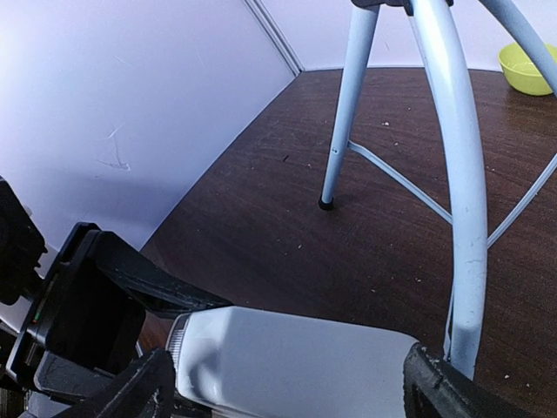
[request] What advance is still needed to bring the fingertips level with the bowl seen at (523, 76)?
[reply] 0.263 m
[request] Tell me the sideways offset of the bowl relative to the end effector.
[reply] right: 0.321 m
[request] The tripod leg seen at (433, 26) — how much sideways and how much up or down to line up?
[reply] right: 0.045 m / up: 0.109 m
[request] up or down, tool frame, gripper line to the bowl, how far
[reply] up: 0.137 m
